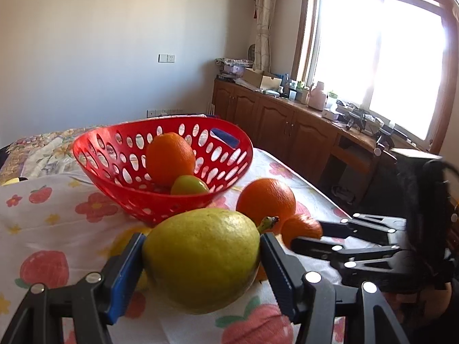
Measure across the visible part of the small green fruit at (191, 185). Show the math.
Actual size ≈ 4.7 cm
Endpoints: (172, 185), (206, 185)
Size in the image = 206 − 172 = 34 px
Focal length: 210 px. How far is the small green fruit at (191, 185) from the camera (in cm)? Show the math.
Distance from the camera = focal length × actual size / size in the image = 210 × 4.7 / 34 = 29.0 cm
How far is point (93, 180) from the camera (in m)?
0.188
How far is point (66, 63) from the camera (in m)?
1.346
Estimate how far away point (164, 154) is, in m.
0.297
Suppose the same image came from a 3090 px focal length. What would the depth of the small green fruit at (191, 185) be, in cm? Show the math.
Distance from the camera = focal length × actual size / size in the image = 3090 × 4.7 / 34 = 427.1 cm
